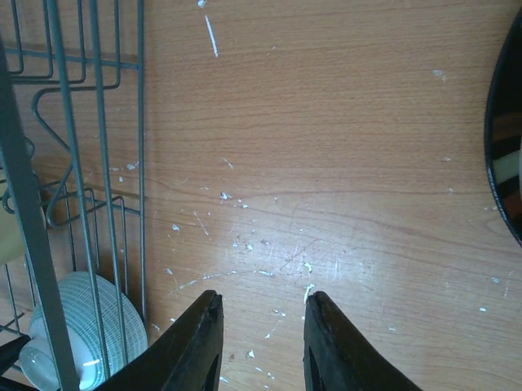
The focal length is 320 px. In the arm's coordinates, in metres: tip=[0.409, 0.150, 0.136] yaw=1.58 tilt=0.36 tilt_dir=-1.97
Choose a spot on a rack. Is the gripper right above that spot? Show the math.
Rack: at (26, 195)
Where the gripper would land: (328, 182)
Error right in the picture ≈ -0.103 m
Error up in the picture ≈ 0.021 m, ignoring height (the point only appears below the landing spot because of the viewpoint)
Picture right, in the arm's axes = (cos(yaw), sin(yaw)) = (cos(1.58), sin(1.58)) = (-0.009, 1.000)
Picture up, in the arm's axes = (-sin(yaw), cos(yaw)) = (-1.000, -0.009)
Move = error right · picture right + error up · picture up = -0.103 · (-0.009, 1.000) + 0.021 · (-1.000, -0.009) = (-0.020, -0.103) m
Target = tip + move = (0.409, 0.150) + (-0.020, -0.103) = (0.389, 0.047) m
Length of the move = √((-0.020)² + (-0.103)²) = 0.105 m
Lined up (within 0.02 m)? 0.105 ≥ 0.02, so no
